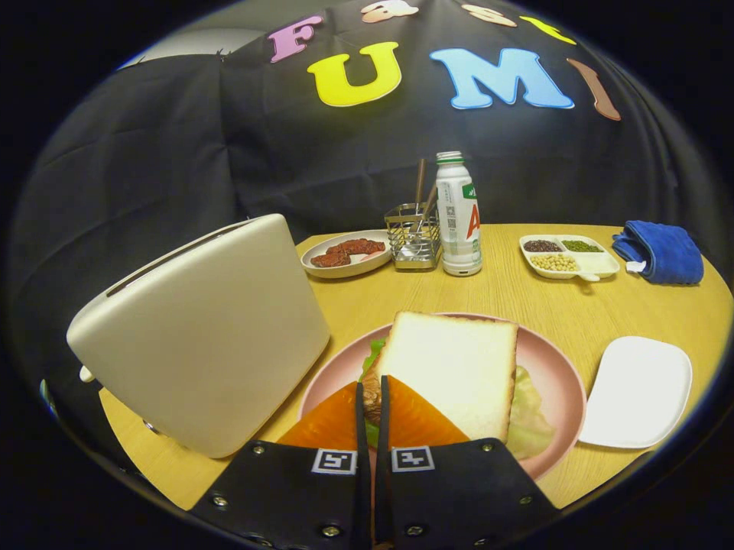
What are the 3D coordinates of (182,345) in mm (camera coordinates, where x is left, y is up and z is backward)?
(117, -49, -120)

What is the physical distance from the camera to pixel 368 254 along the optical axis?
505 mm

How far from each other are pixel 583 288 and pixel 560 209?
1.410 feet

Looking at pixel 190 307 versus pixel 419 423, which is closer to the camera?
pixel 419 423

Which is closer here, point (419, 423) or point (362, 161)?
point (419, 423)

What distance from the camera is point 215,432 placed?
0.12 m

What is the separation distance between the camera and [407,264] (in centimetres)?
41.6

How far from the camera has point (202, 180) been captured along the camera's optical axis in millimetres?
723

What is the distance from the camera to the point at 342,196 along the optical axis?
75.4 cm

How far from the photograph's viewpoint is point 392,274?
1.387ft

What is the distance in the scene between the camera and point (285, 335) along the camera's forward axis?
0.21 metres

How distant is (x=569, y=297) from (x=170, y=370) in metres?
0.41

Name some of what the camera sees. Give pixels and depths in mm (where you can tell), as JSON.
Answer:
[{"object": "table", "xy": [566, 305], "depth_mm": 237}, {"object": "white tray", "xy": [639, 392]}, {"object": "toaster", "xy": [207, 336], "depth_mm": 138}]

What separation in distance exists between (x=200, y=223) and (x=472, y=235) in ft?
2.86

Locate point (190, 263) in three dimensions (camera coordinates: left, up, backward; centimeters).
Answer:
(11.1, 0.9, -13.0)

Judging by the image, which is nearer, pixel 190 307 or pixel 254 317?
pixel 190 307

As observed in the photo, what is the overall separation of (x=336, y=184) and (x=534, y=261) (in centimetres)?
62.8

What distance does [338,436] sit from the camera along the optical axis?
7.7 cm
